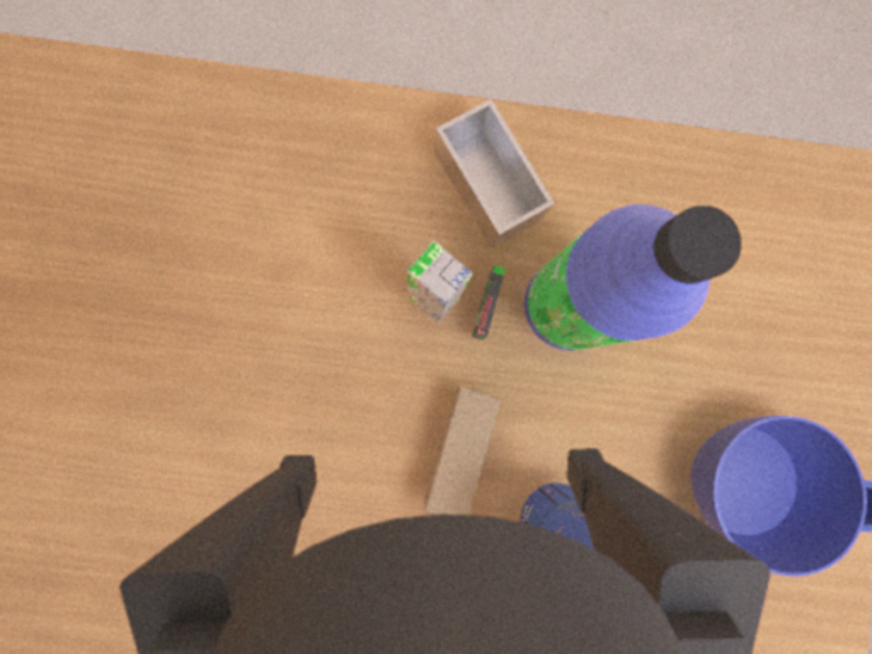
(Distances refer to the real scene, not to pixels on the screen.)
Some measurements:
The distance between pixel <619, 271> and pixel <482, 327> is 129 mm.
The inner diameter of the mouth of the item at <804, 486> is 97 mm.
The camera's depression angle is 84°.
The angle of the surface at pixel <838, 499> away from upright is 9°.
